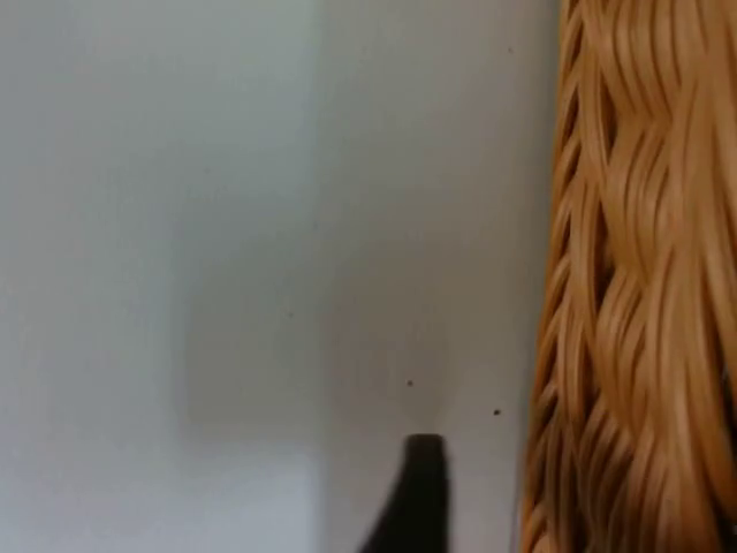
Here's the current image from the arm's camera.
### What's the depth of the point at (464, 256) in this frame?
137 millimeters

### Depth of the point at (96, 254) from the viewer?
114 millimeters

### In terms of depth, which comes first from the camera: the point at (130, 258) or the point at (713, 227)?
the point at (713, 227)

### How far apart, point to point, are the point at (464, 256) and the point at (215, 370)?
51 millimeters

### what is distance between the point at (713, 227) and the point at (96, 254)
89 millimeters

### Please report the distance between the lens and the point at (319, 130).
123 millimeters

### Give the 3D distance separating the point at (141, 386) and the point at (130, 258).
22 millimeters

